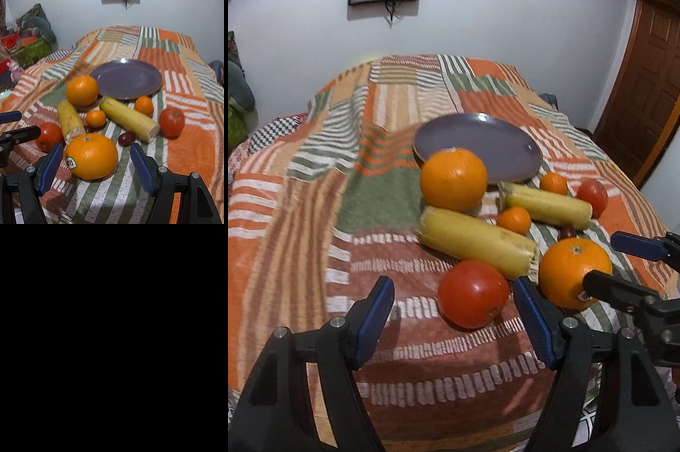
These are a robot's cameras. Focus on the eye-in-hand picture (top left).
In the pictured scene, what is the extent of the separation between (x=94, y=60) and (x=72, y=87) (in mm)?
250

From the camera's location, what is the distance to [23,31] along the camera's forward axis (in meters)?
0.99

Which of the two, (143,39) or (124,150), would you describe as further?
(143,39)

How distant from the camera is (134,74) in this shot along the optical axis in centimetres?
31.9

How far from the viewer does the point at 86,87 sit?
21.7cm

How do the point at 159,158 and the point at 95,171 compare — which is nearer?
the point at 95,171

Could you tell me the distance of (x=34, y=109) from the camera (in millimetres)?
249

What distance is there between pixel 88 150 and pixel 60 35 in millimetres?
1716

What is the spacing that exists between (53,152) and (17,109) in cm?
31.4

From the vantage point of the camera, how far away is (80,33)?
1.26 m

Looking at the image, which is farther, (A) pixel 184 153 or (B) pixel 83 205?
(A) pixel 184 153

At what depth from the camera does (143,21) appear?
3.364 ft

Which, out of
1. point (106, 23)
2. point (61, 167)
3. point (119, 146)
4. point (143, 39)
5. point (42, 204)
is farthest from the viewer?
point (106, 23)

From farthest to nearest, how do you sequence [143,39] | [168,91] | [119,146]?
[143,39] > [168,91] > [119,146]

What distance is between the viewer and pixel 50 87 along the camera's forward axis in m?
0.32

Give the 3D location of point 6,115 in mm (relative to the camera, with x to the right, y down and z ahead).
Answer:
(-168, 5, 140)

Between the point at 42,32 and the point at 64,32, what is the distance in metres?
0.30

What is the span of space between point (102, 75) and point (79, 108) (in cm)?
13.0

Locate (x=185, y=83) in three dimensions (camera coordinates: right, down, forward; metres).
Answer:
(0.200, -0.076, 0.279)

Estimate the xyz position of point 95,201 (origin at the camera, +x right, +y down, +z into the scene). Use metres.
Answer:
(-0.016, 0.100, 0.108)

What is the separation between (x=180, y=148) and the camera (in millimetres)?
159

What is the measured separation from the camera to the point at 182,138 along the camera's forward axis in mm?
170

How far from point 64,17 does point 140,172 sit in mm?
1692
